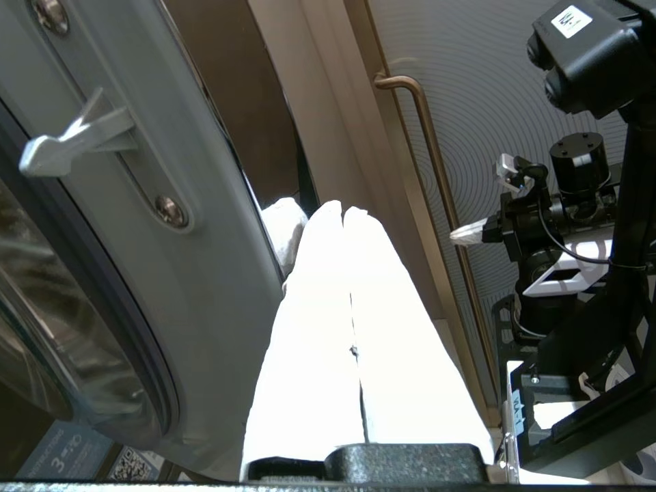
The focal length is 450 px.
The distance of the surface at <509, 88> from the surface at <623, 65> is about 0.712m.
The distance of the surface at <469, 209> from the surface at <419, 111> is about 0.262m.
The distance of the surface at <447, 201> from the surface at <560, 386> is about 0.620m.
